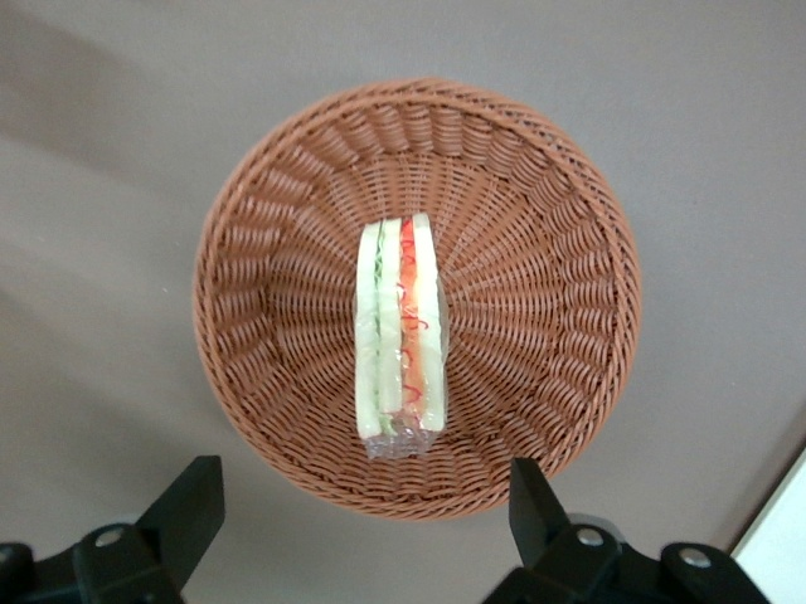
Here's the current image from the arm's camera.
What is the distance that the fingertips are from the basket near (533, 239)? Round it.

23cm

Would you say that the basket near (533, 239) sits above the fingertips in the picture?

yes

